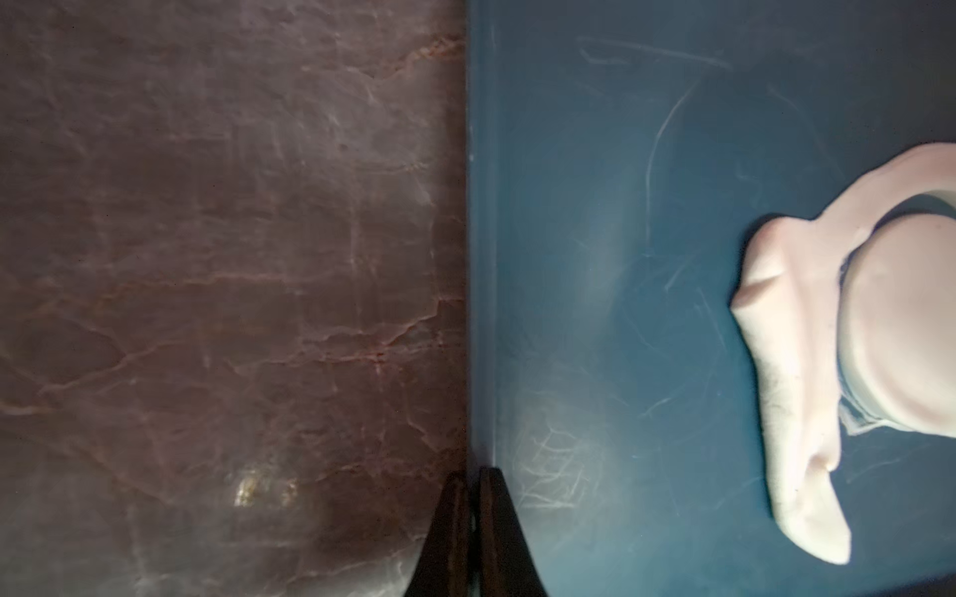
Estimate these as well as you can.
Depth of the blue tray @ x=668, y=121 from the viewer? Tell me briefly. Answer: Depth: 10.1 cm.
In which lateral direction, left or right, does the blue tray @ x=668, y=121 sit relative to the gripper? Tell me briefly. Answer: Right.
hmm, the soft white irregular dough @ x=784, y=303... left of my hand or right? Tell me briefly. Answer: I'd say right.
As seen by the hand camera, should the hand move up or down to line up on the soft white irregular dough @ x=784, y=303? Tell me briefly. Answer: Go up.
